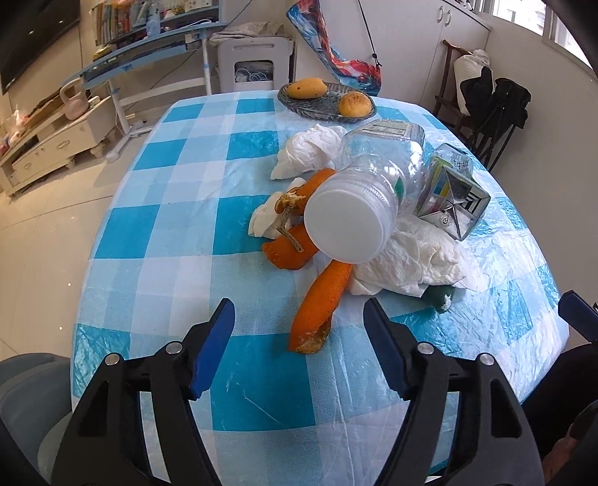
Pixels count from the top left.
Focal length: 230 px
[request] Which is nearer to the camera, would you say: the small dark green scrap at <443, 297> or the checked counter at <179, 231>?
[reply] The small dark green scrap.
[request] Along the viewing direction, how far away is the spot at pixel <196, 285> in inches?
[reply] 5.4 inches.
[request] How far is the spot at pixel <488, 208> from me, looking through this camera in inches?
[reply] 8.1 inches.
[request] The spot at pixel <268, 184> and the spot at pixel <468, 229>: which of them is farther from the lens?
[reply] The spot at pixel <268, 184>.
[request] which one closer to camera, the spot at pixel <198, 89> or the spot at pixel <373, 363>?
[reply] The spot at pixel <373, 363>.
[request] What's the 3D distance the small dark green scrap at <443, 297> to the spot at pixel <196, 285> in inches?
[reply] 6.3 inches.
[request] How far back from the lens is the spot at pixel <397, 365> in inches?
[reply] 2.8 inches.
